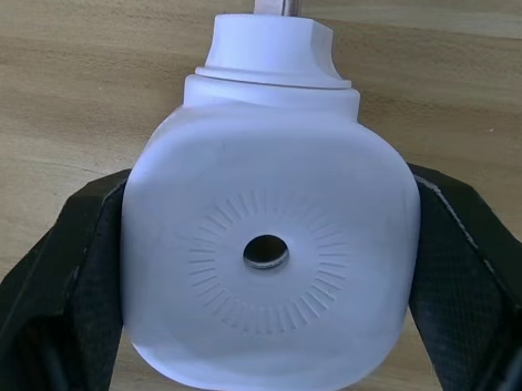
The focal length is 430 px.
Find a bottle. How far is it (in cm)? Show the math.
Location: (269, 233)
Edge pixels: (142, 153), (412, 178)
Apparent size = √((412 - 142)² + (178 - 153)²) = 271 px
True size ≈ 5.0 cm
Depth = focal length × true size / apparent size = 430 × 5.0 / 271 = 7.9 cm
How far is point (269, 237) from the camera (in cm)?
8.3
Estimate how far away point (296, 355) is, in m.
0.08
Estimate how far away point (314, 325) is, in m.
0.08
